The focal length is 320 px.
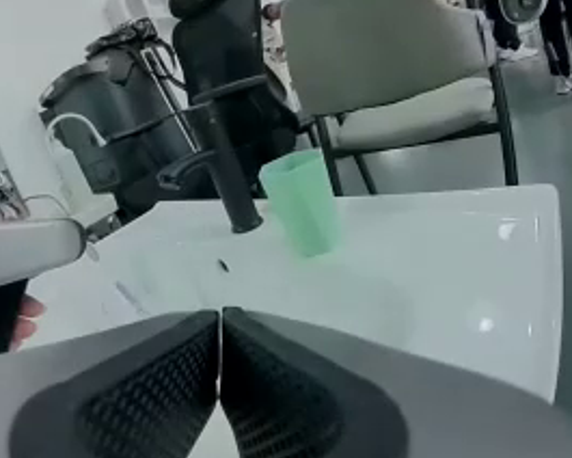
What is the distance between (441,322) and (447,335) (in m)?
0.012

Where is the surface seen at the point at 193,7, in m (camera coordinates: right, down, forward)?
(-0.341, -0.853, 1.039)

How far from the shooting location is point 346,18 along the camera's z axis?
51.9 centimetres

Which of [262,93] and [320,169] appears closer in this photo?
[320,169]

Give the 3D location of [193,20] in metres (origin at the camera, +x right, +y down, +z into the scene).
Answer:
(-0.351, -0.820, 1.081)

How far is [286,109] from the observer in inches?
39.57

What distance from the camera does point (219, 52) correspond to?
1.052 m

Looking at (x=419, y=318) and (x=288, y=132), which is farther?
(x=288, y=132)

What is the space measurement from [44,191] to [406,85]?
1.693 metres

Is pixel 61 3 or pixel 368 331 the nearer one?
pixel 368 331

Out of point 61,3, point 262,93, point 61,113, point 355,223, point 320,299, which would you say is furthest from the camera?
point 61,3

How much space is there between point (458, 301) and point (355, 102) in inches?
20.51

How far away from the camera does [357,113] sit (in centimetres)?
96.3

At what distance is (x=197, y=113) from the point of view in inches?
14.84

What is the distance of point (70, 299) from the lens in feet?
1.503

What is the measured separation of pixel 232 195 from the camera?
0.426m

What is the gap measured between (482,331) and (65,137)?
4.647 ft

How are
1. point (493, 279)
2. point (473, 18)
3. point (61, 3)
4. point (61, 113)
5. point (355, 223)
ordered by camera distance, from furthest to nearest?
1. point (61, 3)
2. point (61, 113)
3. point (473, 18)
4. point (355, 223)
5. point (493, 279)

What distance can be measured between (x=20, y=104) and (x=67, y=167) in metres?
0.953

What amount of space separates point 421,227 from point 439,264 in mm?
52

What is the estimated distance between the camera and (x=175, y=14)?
1080 millimetres

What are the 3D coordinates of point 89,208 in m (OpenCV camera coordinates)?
(-0.625, -0.044, 0.935)

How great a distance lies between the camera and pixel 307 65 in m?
0.640
